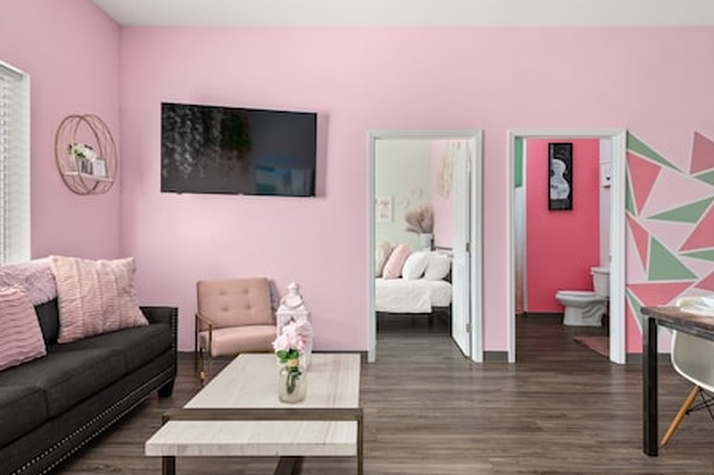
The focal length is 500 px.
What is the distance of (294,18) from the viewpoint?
428 centimetres

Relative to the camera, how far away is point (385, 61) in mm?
4430

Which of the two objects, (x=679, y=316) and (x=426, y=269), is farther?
(x=426, y=269)

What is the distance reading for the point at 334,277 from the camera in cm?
455

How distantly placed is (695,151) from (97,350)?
4.88 meters

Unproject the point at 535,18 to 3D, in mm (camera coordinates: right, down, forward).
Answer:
(1551, -1906, 4176)

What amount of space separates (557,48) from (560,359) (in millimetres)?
2823

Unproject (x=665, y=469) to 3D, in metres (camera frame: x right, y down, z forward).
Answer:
(1.54, 1.15, 2.39)

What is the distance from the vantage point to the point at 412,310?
5.75 m

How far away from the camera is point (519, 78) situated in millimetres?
4363

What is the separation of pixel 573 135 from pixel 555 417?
2.46m

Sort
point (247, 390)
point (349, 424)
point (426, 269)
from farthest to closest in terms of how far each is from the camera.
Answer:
point (426, 269) > point (247, 390) > point (349, 424)

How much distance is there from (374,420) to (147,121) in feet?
10.9

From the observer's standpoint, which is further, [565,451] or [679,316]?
[565,451]

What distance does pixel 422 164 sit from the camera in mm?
7539

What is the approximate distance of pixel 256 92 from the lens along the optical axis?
14.8ft

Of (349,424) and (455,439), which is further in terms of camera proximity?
(455,439)

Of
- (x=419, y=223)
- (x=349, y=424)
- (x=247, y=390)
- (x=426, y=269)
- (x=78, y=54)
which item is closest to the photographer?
(x=349, y=424)

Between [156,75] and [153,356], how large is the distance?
2617 mm

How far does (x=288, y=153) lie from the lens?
4432 millimetres

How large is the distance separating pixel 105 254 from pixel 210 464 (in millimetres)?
2495

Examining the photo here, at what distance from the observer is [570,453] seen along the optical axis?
8.51ft

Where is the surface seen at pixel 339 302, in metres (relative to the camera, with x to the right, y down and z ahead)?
(-0.15, 0.59, 4.54)
